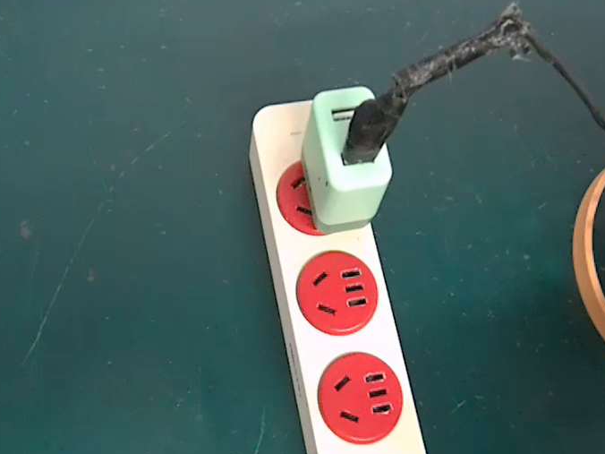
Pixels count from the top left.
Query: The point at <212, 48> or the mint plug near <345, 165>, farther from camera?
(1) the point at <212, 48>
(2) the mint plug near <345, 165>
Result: (1)
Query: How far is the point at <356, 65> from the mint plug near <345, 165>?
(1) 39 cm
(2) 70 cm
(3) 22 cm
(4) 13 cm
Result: (4)
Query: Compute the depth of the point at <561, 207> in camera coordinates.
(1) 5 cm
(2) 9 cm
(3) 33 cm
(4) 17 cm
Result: (3)
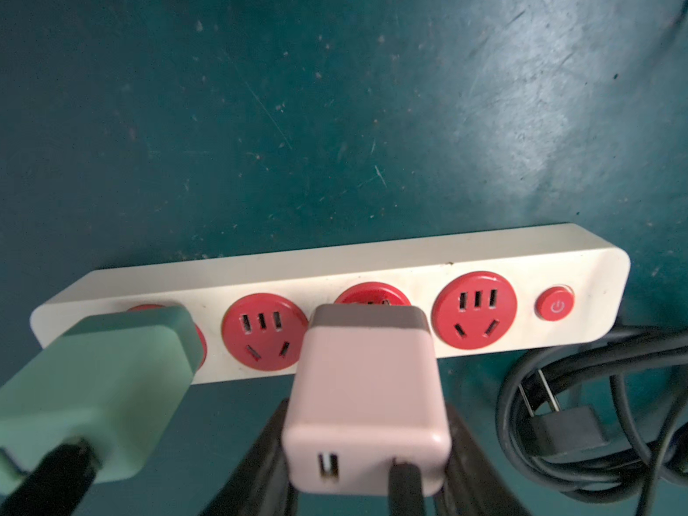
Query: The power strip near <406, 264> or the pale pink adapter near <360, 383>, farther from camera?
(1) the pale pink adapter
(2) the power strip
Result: (2)
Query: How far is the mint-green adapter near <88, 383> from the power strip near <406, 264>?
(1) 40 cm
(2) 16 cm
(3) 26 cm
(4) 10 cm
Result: (4)
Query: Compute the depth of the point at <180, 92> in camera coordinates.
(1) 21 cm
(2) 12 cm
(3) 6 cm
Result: (2)
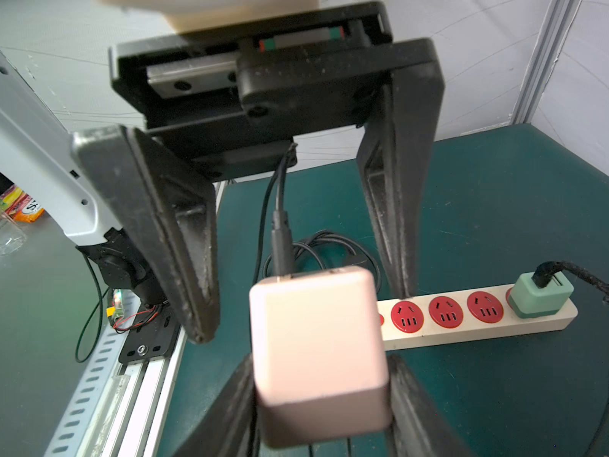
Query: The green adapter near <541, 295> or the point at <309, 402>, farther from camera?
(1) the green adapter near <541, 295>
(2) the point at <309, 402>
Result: (1)
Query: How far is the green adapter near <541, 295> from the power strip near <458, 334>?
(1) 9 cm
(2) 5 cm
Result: (1)
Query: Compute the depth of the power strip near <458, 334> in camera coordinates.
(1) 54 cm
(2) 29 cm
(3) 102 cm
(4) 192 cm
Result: (2)
